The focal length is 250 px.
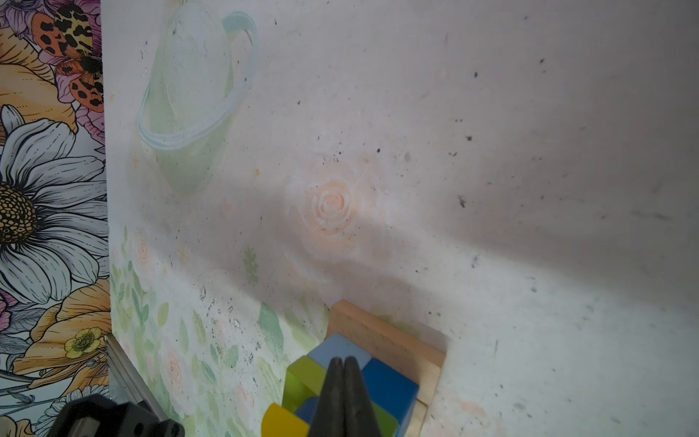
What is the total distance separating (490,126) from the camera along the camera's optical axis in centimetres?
12.2

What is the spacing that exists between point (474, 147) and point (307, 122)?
0.389 feet

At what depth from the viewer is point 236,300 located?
0.845ft

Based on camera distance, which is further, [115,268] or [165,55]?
[115,268]

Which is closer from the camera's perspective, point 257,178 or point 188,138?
point 257,178

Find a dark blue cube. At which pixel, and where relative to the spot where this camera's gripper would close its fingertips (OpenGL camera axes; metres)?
(390, 386), offset (0.027, -0.028, -0.039)

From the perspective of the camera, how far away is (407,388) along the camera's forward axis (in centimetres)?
13.5

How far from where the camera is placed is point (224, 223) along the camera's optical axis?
0.849 ft

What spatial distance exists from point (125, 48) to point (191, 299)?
0.37 m

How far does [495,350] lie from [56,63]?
716mm

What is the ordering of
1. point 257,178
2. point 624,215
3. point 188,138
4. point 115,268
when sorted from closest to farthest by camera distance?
point 624,215 < point 257,178 < point 188,138 < point 115,268

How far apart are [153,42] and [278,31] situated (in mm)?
241

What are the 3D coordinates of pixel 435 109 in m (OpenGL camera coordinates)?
(0.051, 0.063, -0.135)

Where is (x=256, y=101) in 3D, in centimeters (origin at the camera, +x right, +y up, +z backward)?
(-7.6, 10.7, -21.6)

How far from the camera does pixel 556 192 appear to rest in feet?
0.36

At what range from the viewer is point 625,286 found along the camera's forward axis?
0.10m

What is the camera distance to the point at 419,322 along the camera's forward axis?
15.0 centimetres

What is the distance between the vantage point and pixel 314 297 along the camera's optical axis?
197 millimetres
